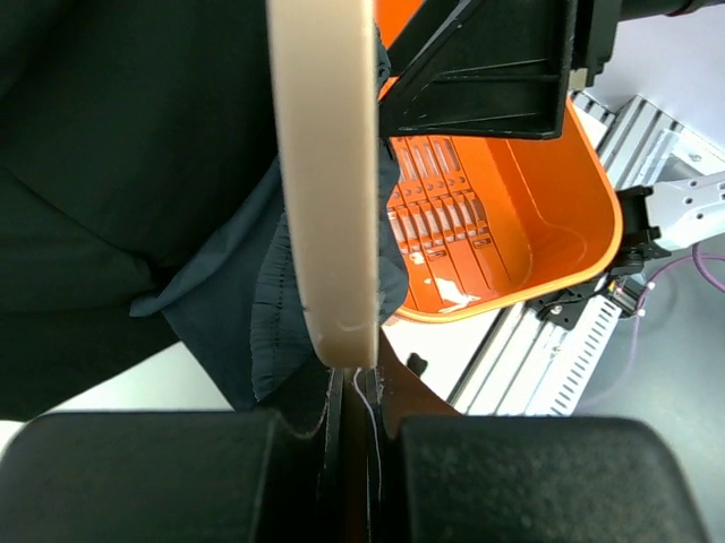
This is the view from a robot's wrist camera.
| depth of the point at (704, 76) | 62 cm |
| sensor-to-point at (134, 362) distance | 48 cm |
| lens-to-point at (52, 243) distance | 30 cm |
| closest between the point at (429, 53) and the point at (82, 152) | the point at (429, 53) |
| direct distance the point at (82, 152)–the point at (704, 76) | 77 cm |
| depth to the point at (454, 22) | 16 cm |
